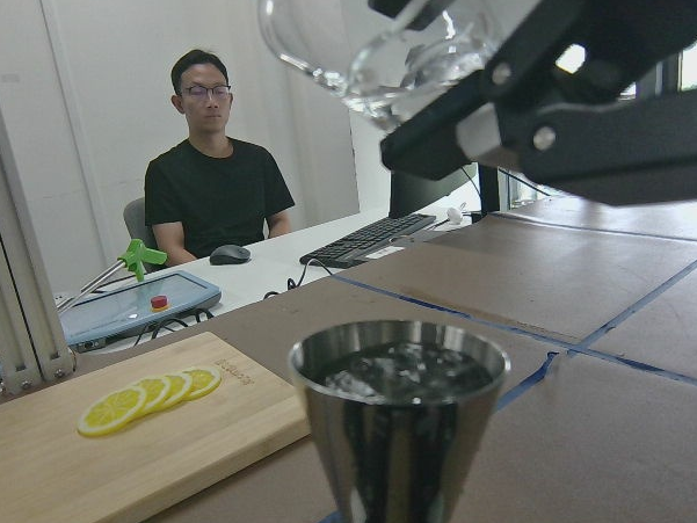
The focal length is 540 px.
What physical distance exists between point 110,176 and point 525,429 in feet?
7.831

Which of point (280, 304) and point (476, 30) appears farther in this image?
point (280, 304)

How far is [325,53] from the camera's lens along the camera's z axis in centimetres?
16.5

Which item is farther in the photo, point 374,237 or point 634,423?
point 374,237

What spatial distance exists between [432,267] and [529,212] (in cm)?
35.7

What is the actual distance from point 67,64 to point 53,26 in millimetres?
150

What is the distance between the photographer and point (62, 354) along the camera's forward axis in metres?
0.574

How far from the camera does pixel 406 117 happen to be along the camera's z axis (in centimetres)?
16.4

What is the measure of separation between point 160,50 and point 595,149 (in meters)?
2.706

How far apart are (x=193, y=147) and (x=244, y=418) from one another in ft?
4.971

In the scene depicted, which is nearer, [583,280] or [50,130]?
[583,280]

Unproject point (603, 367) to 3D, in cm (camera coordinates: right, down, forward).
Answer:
(22.9, 9.5, 48.3)

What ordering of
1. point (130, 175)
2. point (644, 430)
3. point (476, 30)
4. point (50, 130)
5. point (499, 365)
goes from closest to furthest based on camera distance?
point (499, 365) → point (476, 30) → point (644, 430) → point (50, 130) → point (130, 175)

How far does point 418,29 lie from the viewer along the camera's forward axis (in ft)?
0.519

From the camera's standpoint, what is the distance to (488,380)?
0.125 m

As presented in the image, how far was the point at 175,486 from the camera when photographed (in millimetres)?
373

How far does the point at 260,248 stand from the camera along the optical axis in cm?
144.3

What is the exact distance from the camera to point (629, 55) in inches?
4.86

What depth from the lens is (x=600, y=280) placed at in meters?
0.685

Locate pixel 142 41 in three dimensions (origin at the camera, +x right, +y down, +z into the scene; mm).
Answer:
(-922, -985, 2405)

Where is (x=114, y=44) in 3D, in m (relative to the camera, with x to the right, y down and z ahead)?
(-1.016, -0.942, 2.335)

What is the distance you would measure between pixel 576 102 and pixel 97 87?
257.6 centimetres

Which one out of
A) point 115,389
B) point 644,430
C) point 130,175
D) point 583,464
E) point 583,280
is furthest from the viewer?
point 130,175
